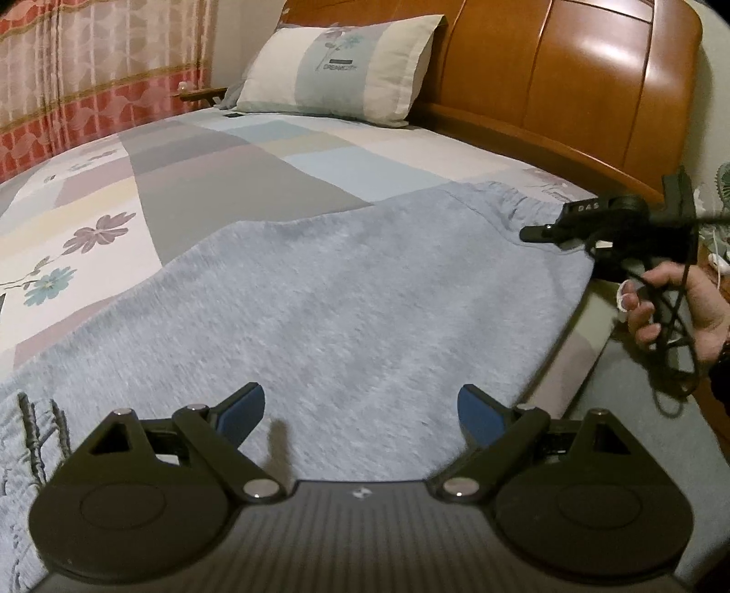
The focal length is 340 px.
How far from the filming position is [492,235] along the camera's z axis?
322 millimetres

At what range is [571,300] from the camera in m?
0.25

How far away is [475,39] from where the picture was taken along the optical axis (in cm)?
61.6

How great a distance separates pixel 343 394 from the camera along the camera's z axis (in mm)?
183

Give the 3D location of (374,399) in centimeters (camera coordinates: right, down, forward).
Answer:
(0.7, 5.0, 18.1)

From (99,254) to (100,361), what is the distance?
0.596ft

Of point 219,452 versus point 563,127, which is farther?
point 563,127

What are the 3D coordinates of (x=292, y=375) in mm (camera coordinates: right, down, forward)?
(-39, 38, 191)

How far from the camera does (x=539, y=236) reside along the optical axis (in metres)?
0.31

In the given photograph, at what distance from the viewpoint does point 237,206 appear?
369mm

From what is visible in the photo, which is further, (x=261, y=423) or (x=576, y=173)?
(x=576, y=173)

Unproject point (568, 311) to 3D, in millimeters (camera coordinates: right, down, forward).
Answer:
(166, 3, 238)

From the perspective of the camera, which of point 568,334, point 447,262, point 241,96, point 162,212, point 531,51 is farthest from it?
point 241,96

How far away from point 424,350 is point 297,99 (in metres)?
0.90

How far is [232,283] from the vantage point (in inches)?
9.73

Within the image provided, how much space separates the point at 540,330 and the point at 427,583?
0.734ft

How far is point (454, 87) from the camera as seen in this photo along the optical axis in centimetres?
71.5

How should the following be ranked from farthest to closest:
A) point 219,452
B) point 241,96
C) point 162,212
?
point 241,96, point 162,212, point 219,452

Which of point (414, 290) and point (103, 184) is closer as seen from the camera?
point (414, 290)

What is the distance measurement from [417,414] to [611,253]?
25.2cm

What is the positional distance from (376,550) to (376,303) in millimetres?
203

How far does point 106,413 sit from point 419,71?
35.55 inches

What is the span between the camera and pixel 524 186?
0.50 meters
